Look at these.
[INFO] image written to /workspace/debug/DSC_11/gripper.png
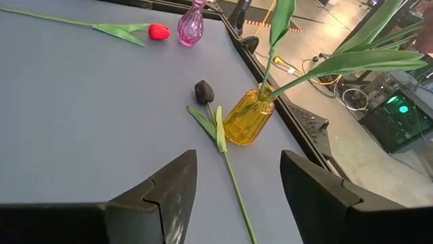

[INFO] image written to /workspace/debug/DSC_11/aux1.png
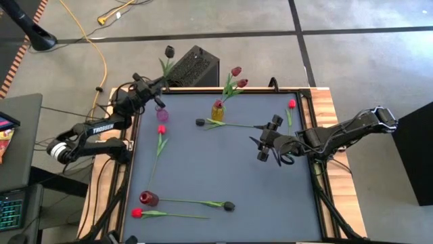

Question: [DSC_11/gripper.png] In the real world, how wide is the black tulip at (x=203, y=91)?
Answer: ~3.4 centimeters

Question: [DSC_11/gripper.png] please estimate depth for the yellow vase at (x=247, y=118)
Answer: ~36.8 centimeters

